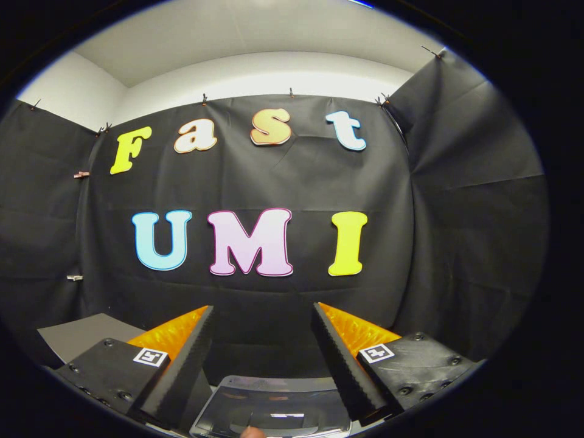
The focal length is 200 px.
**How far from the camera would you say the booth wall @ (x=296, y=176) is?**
81.2 cm

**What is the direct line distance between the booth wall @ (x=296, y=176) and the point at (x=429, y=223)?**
63.5 cm

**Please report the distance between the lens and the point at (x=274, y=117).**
84.0 cm

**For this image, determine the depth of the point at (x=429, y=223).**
73.0 cm

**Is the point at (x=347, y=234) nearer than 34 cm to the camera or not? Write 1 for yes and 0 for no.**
0

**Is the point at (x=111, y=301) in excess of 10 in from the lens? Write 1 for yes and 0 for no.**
1

